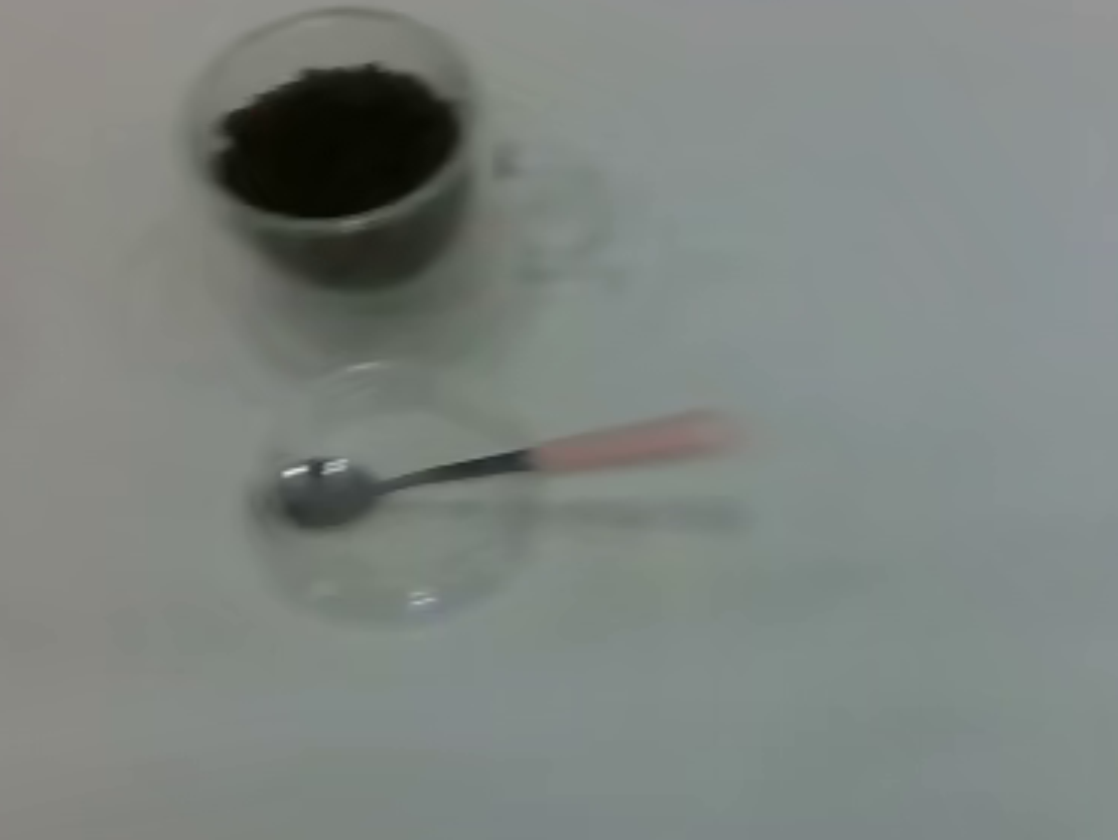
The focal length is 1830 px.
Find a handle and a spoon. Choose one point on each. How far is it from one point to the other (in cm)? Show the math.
Handle: pixel (681, 436), depth: about 56.8 cm
Spoon: pixel (327, 491), depth: about 56.1 cm
Difference in the image plane: about 10.9 cm
Depth difference = 56.8 - 56.1 = 0.7 cm
Total distance = sqrt(difference in the image plane^2 + depth difference^2) = sqrt(10.9^2 + 0.7^2) = 10.9 cm
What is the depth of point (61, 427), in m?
0.58
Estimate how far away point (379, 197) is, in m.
0.53
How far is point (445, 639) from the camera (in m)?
0.54
